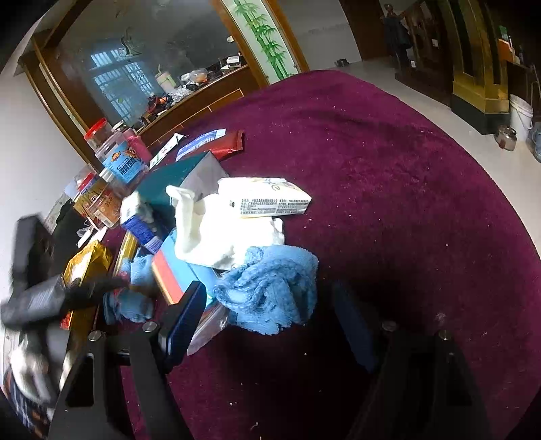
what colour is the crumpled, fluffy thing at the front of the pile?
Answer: light blue
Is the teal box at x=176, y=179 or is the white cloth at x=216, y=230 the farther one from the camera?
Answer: the teal box
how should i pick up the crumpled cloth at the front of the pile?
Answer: pinch a raised fold from above and lift it gently so it doesn't drag other things along.
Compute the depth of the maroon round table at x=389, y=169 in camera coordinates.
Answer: 16.3 centimeters
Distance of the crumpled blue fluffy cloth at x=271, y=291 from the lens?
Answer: 10.4 centimeters
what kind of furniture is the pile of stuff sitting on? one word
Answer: table
